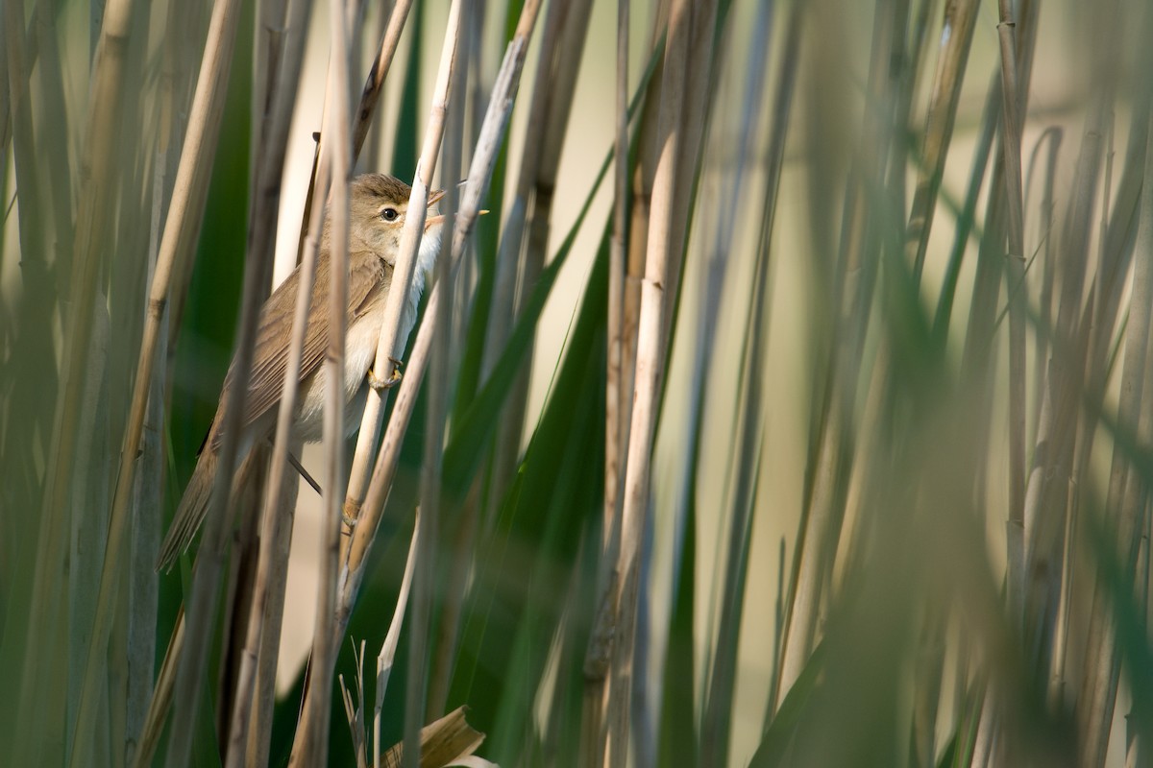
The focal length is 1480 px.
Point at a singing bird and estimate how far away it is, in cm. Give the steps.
Position in the image: (275, 340)
Endpoints: (157, 567), (440, 191)
Size in the image = sqrt((440 - 157)^2 + (567 - 191)^2) = 471 px
True size ≈ 12.5 cm
Distance = focal length * true size / size in the image = 1480 * 12.5 / 471 = 39.3 cm
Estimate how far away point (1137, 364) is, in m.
0.302
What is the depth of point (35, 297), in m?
0.258
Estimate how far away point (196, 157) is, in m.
0.289
